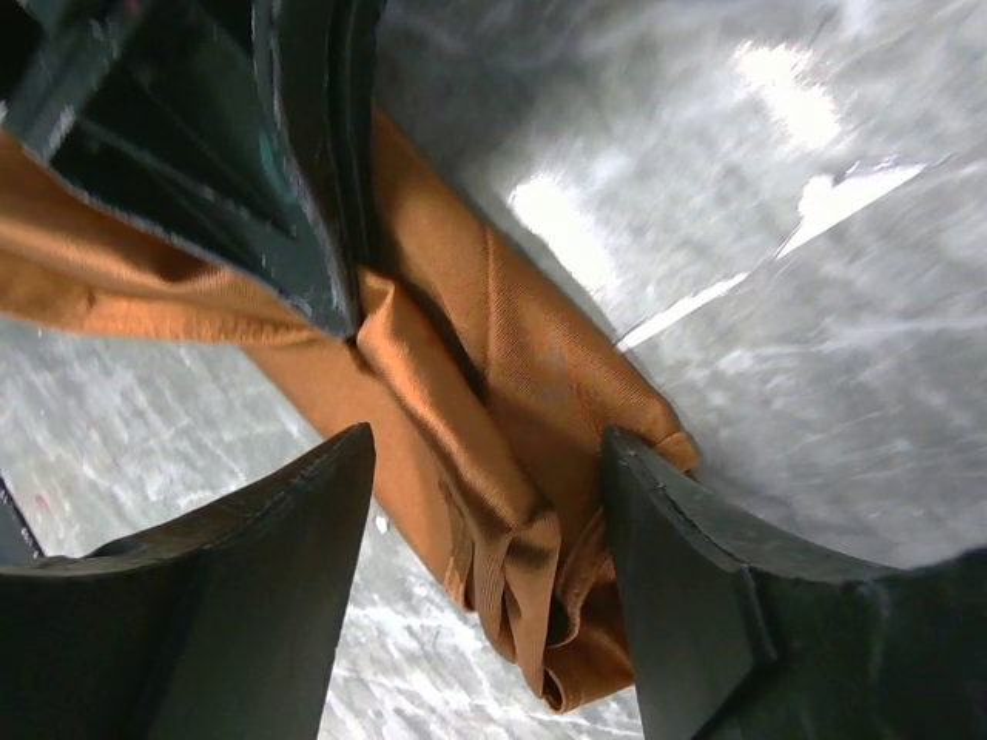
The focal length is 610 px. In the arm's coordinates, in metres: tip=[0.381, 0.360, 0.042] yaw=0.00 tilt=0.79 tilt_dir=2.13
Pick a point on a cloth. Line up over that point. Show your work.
Cloth: at (488, 386)
Spot straight below the gripper: (483, 441)
Error right in the image ≈ -0.002 m
Error up in the image ≈ 0.012 m
Image right, in the arm's axes = (cos(yaw), sin(yaw)) = (cos(0.00), sin(0.00)) = (1.000, 0.000)
Image up, in the arm's axes = (-sin(yaw), cos(yaw)) = (0.000, 1.000)
Move = error right × image right + error up × image up = -0.002 × (1.000, 0.000) + 0.012 × (0.000, 1.000) = (-0.002, 0.012) m
Target = tip + move = (0.381, 0.360) + (-0.002, 0.012) = (0.379, 0.372) m
Distance to move = √((-0.002)² + 0.012²) = 0.012 m
Lined up before the move (within 0.02 m)? 0.012 < 0.02, so yes
